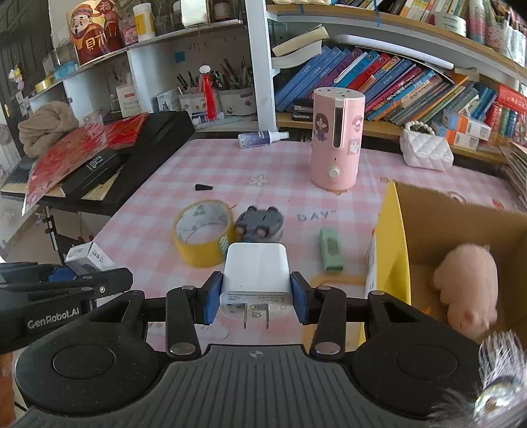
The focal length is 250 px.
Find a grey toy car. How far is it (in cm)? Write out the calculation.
Pixel: (260, 224)
Endpoints: (235, 224), (283, 224)
Size in the image = 283 - 235 = 48 px
Physical size ~ 6.0 cm
Distance = focal length * physical size / size in the image = 250 * 6.0 / 48 = 31.2 cm
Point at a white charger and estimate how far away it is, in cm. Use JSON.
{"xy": [255, 275], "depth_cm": 13.3}
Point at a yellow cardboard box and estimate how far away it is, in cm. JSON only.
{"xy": [390, 250], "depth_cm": 18.6}
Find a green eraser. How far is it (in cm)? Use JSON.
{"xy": [331, 250], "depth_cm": 28.9}
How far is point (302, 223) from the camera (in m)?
0.356
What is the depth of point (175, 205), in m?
0.417
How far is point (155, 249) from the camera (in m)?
0.340
